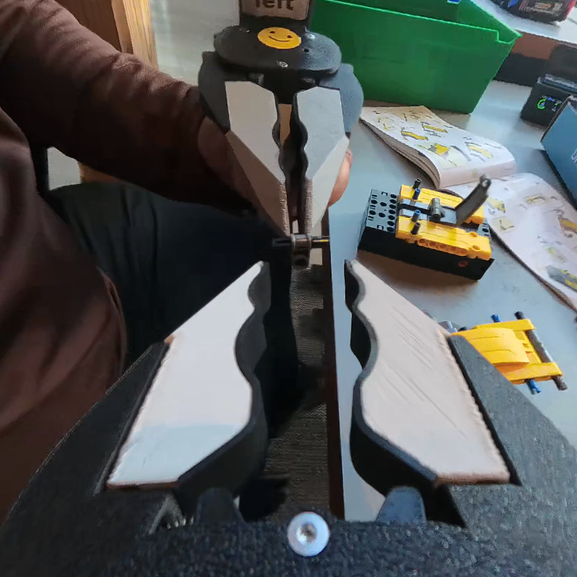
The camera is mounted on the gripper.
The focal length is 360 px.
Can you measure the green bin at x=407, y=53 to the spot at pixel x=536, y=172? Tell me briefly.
224 millimeters or so.

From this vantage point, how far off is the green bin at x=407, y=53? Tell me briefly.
I'd estimate 470 millimeters.

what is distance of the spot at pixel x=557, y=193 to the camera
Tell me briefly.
Maybe 409 millimeters.

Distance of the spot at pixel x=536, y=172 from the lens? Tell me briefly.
Roughly 435 millimeters.

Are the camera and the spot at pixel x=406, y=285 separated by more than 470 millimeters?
No.

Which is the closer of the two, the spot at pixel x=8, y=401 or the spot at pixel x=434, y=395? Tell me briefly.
The spot at pixel x=434, y=395, it seems.

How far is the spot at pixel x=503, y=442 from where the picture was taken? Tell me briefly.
I'd say 65 millimeters.

